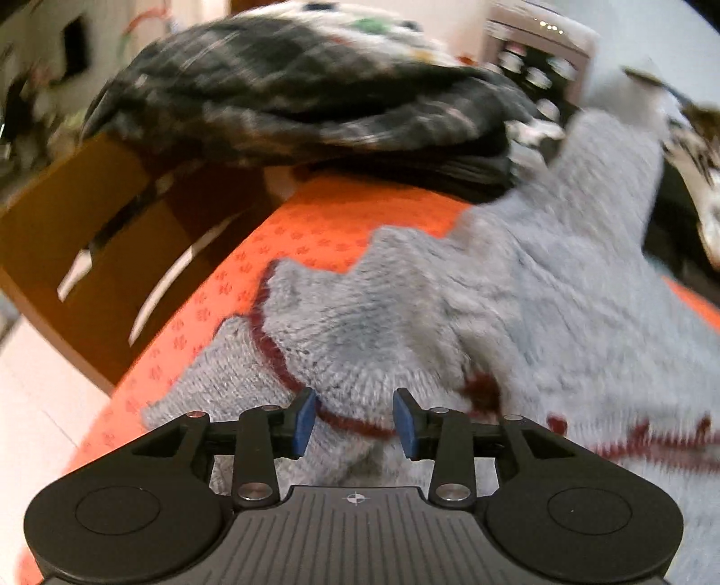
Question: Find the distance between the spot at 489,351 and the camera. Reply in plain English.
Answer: In camera coordinates, the spot at 489,351 has a depth of 0.179 meters.

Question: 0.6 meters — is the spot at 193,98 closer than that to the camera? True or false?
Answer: true

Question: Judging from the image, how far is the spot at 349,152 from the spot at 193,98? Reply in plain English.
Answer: distance from the spot at 349,152 to the spot at 193,98 is roughly 0.169 meters

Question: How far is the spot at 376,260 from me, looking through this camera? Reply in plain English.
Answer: In camera coordinates, the spot at 376,260 has a depth of 0.214 meters.

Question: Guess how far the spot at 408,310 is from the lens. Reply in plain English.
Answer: From the viewpoint of this photo, the spot at 408,310 is 0.192 meters away.

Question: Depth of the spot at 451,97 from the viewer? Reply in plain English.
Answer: The depth at the spot at 451,97 is 0.286 meters.

